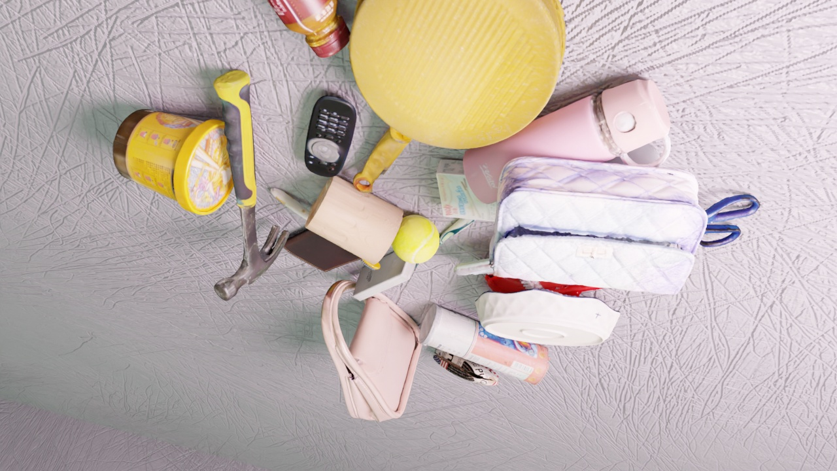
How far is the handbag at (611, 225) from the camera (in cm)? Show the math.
Edges: (497, 212), (704, 233)
Real size across the line of sight ≈ 20.5 cm
Apparent size = sqrt((704 - 497)^2 + (233 - 212)^2) = 208 px
Focal length ≈ 600 px
Distance = focal length * real size / apparent size = 600 * 20.5 / 208 = 59.1 cm
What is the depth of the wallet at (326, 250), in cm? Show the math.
Edges: (290, 234), (346, 264)
Real size across the line of sight ≈ 9.8 cm
Apparent size = sqrt((346 - 290)^2 + (264 - 234)^2) = 64 px
Distance = focal length * real size / apparent size = 600 * 9.8 / 64 = 91.9 cm
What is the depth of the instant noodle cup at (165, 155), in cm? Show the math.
Edges: (113, 162), (230, 162)
Real size across the line of sight ≈ 14.5 cm
Apparent size = 230 - 113 = 117 px
Distance = focal length * real size / apparent size = 600 * 14.5 / 117 = 74.4 cm
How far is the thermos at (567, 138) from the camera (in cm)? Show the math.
Edges: (463, 165), (669, 118)
Real size across the line of sight ≈ 21.3 cm
Apparent size = sqrt((669 - 463)^2 + (165 - 118)^2) = 211 px
Distance = focal length * real size / apparent size = 600 * 21.3 / 211 = 60.6 cm
